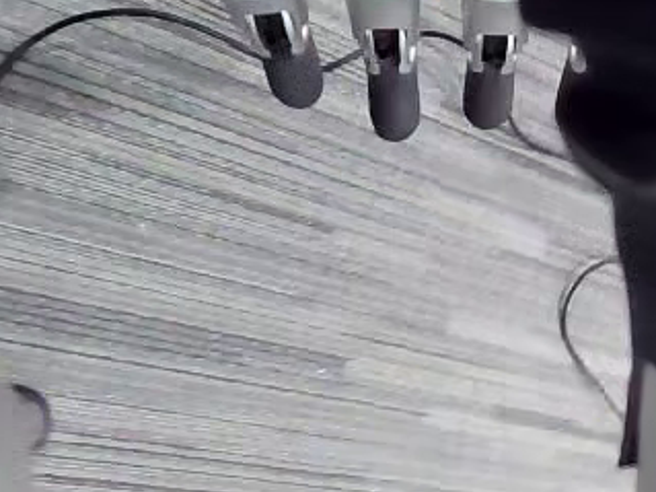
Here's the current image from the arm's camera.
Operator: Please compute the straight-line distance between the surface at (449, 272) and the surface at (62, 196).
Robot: 37.9 centimetres
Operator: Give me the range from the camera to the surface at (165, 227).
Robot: 62.7 centimetres
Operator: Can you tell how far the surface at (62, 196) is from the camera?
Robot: 60.7 centimetres
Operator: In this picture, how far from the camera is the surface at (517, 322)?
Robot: 70.7 centimetres
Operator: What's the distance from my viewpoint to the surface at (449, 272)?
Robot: 69.0 centimetres
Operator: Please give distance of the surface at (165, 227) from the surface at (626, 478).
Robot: 61.0 centimetres
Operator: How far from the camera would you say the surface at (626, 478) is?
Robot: 73.4 centimetres
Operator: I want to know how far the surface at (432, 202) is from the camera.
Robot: 68.7 centimetres
